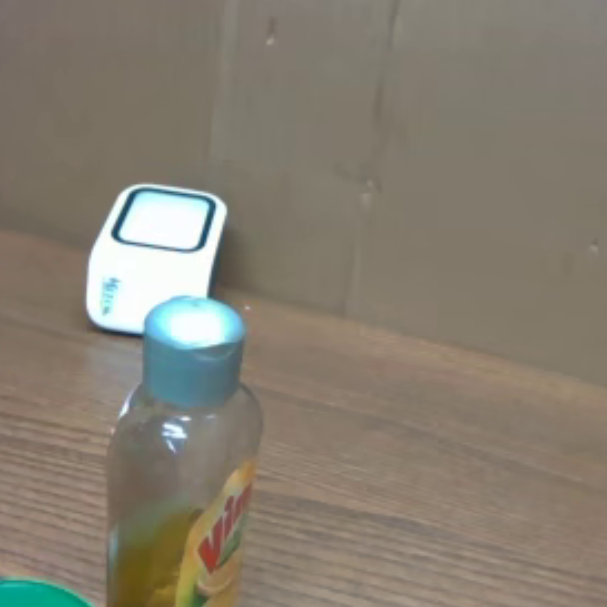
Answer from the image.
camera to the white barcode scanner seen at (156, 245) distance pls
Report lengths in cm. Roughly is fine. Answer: 55 cm.
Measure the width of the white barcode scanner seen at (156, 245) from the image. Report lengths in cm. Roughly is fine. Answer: 9 cm.
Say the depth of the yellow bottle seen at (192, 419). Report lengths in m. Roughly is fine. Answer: 0.22 m.
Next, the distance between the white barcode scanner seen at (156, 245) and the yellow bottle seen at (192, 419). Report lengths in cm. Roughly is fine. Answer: 36 cm.
